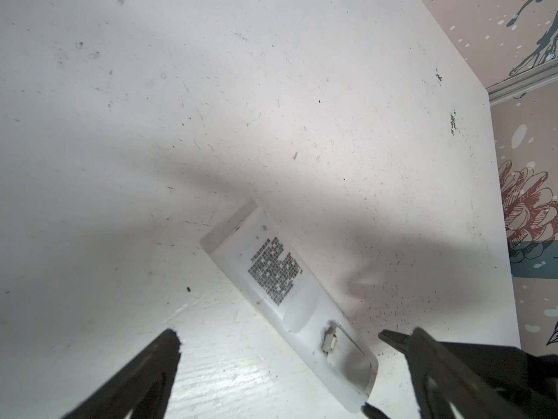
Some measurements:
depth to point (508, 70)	618 mm
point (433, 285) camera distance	332 mm
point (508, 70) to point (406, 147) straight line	602 mm
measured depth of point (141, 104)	156 mm
